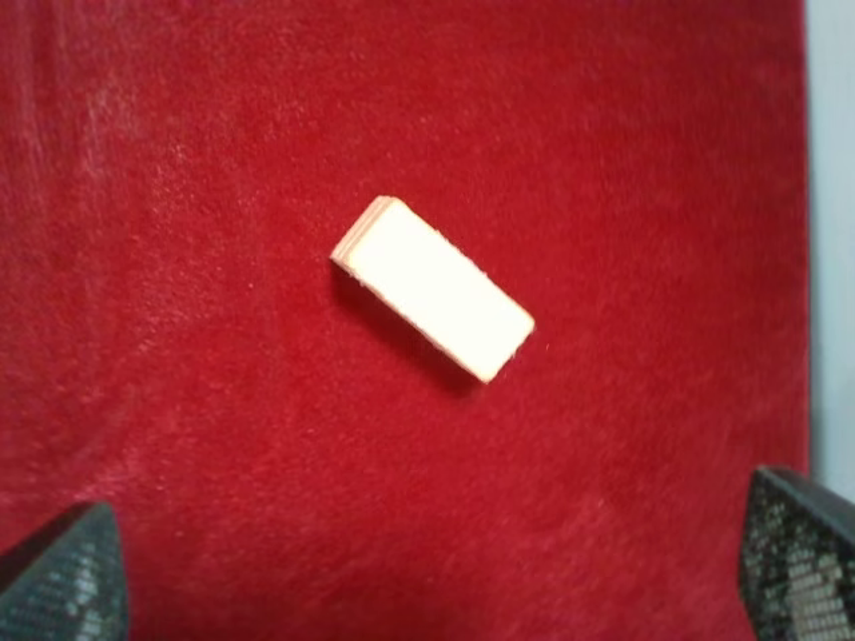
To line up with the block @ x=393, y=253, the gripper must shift left.
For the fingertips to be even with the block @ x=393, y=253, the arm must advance 0.142 meters.
